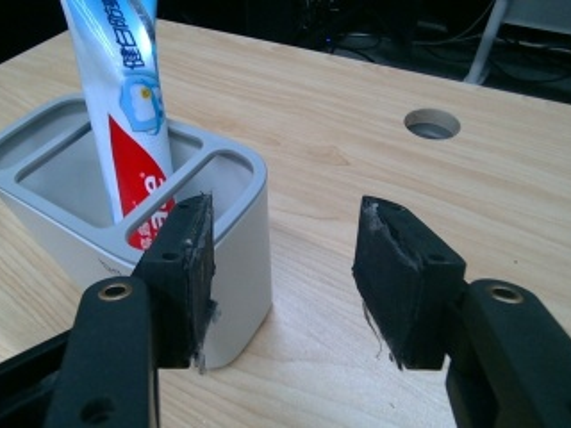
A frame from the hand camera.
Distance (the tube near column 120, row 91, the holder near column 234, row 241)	0.087 m
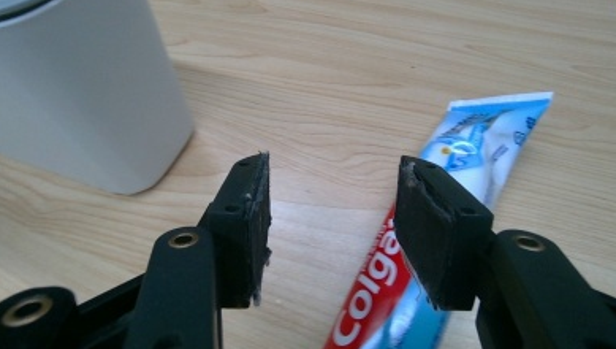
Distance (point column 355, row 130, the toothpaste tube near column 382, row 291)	0.117 m
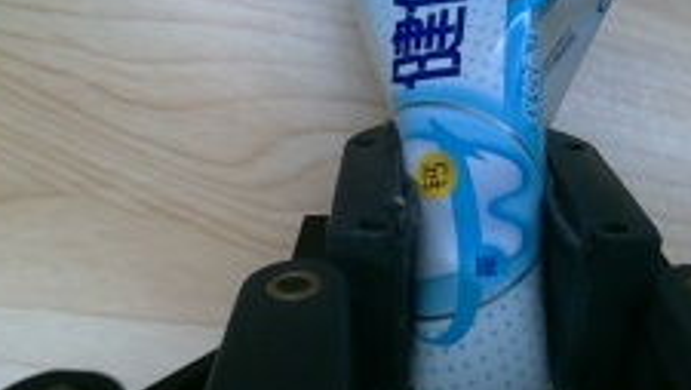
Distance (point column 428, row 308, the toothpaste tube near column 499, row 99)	0.027 m
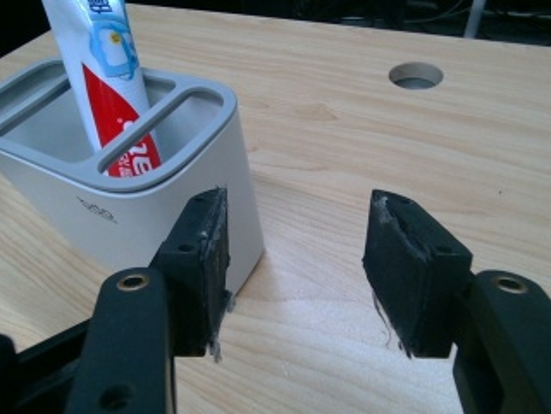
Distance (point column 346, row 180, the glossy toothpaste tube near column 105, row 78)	0.175 m
